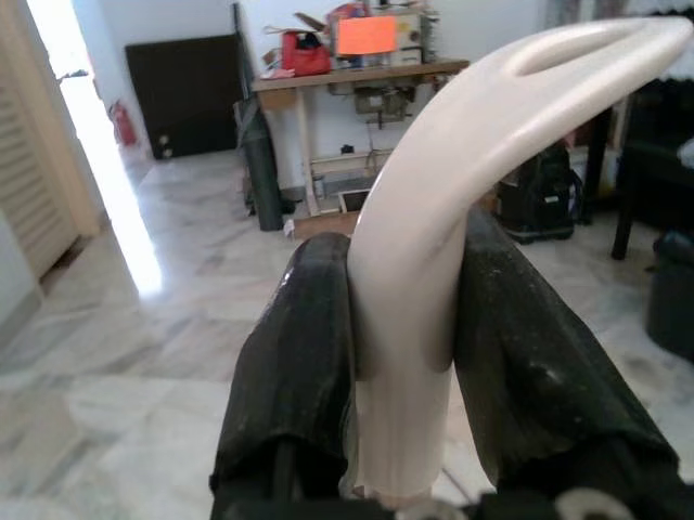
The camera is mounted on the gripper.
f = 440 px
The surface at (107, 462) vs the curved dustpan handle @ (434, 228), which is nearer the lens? Going with the curved dustpan handle @ (434, 228).
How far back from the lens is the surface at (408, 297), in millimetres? 69 millimetres, roughly.
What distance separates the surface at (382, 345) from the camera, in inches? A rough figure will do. That's 3 inches.
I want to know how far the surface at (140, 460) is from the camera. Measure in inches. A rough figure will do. I'd estimate 41 inches.
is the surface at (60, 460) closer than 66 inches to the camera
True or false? True.
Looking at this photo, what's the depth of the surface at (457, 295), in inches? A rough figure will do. Around 3 inches.
